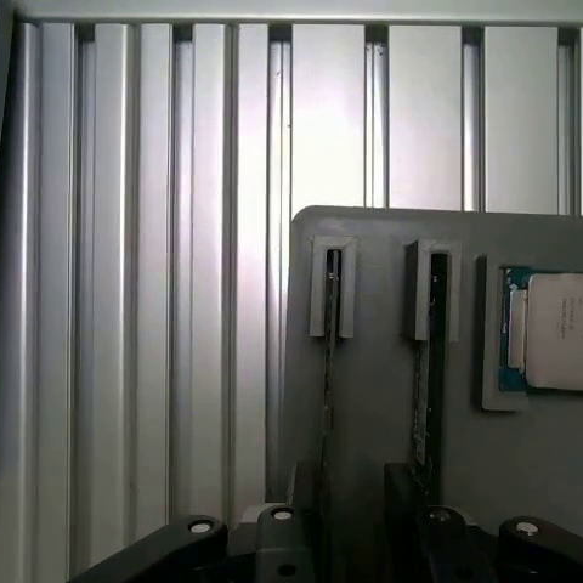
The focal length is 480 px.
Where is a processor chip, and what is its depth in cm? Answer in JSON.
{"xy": [570, 332], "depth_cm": 17.2}
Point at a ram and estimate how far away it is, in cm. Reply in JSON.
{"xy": [424, 402], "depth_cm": 17.4}
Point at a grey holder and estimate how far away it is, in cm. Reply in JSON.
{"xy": [558, 487], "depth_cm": 18.5}
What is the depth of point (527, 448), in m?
0.185
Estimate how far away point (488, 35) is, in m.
0.197
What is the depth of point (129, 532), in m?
0.195
